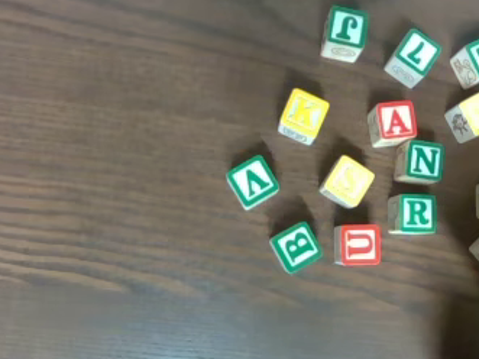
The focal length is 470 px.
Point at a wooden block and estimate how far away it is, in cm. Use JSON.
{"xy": [350, 178], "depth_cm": 36.2}
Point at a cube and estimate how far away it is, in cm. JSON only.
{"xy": [346, 20], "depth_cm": 36.7}
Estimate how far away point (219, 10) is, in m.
0.383
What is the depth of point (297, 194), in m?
0.386
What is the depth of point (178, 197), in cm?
37.3
